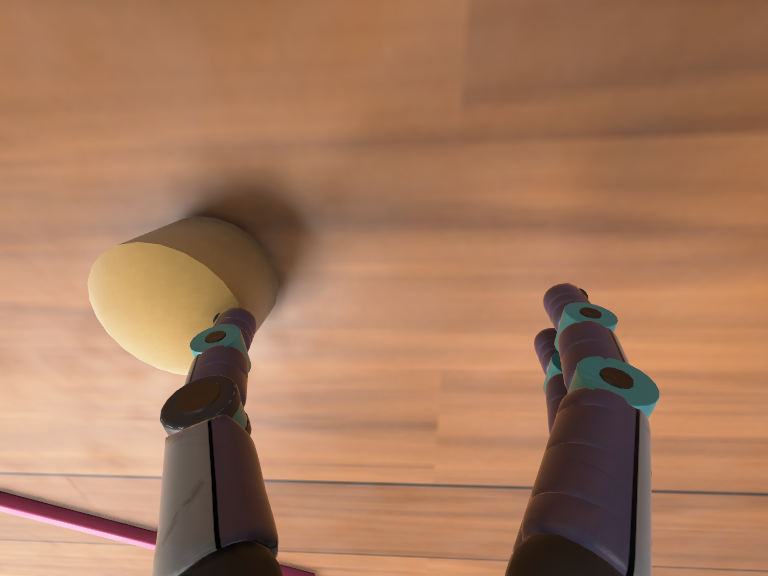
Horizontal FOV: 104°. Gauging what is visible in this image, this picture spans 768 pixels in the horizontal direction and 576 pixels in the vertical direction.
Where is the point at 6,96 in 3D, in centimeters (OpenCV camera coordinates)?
(-16.5, -8.4, 13.0)

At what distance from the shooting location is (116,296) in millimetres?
116

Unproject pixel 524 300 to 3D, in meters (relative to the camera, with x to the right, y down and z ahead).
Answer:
(0.078, 0.007, 0.165)

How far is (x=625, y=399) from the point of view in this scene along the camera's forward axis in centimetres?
6.0

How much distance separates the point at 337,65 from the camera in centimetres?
12.0

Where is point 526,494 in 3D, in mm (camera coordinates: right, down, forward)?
(121, 175, 252)

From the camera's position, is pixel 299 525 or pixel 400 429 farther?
pixel 299 525

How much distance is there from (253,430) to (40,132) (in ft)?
0.692

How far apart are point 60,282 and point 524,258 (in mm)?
263

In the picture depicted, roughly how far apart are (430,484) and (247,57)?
30.5 centimetres

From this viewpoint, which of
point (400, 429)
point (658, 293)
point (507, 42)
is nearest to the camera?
point (507, 42)

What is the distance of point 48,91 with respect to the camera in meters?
0.128

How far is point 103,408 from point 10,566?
39.7 centimetres

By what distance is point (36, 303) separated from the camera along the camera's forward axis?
0.182 meters

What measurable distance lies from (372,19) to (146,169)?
0.398 ft

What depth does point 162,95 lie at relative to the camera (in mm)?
127

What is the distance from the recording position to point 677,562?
0.294 meters

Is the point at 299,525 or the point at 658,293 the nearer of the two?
the point at 658,293

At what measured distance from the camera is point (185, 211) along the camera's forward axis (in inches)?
5.93

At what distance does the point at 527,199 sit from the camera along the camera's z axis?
5.52 inches

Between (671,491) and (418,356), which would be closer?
(418,356)

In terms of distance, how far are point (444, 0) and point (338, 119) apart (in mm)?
57

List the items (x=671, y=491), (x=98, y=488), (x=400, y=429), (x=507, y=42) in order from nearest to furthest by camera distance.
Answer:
1. (x=507, y=42)
2. (x=400, y=429)
3. (x=671, y=491)
4. (x=98, y=488)
